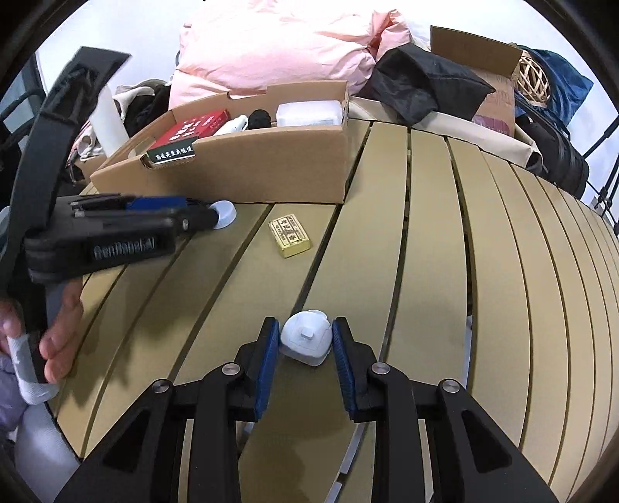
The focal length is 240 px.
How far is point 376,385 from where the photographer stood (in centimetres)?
7.0

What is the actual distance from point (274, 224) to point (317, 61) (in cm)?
28.3

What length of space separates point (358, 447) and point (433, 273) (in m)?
0.12

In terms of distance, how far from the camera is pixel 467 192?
0.654 feet

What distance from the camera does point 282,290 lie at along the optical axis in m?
0.15

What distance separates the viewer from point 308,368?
0.405ft

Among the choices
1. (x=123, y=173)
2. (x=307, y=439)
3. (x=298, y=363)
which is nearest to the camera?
(x=307, y=439)

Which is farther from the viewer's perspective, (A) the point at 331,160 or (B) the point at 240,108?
(B) the point at 240,108

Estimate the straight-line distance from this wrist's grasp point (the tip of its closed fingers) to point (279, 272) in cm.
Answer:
4.9

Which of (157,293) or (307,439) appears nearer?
(307,439)

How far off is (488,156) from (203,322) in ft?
1.33

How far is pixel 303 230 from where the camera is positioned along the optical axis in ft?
0.61

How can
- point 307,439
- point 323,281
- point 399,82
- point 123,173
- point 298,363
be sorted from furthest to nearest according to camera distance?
1. point 399,82
2. point 123,173
3. point 323,281
4. point 298,363
5. point 307,439

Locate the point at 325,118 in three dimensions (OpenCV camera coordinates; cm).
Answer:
(2.4, -16.9, 24.3)

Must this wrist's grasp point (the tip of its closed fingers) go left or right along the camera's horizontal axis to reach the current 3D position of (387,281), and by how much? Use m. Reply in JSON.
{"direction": "right", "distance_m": 0.053}

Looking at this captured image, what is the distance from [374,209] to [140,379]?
8.86 inches

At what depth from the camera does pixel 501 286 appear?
0.445ft

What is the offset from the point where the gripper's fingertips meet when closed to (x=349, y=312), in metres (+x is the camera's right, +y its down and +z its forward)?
(0.025, -0.006, 0.012)

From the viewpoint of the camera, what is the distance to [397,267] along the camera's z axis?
157 millimetres

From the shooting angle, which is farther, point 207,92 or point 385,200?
point 207,92

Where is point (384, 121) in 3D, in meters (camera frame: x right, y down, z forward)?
(0.125, -0.222, 0.314)

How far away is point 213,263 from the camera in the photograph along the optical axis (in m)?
0.17

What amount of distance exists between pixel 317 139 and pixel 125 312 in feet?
0.67

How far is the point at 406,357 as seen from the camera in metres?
0.12

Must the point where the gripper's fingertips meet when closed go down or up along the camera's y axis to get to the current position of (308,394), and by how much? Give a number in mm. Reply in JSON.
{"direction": "down", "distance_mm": 35}

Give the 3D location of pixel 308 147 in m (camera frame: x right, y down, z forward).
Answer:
(0.002, -0.081, 0.155)

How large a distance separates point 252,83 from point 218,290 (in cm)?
33.0
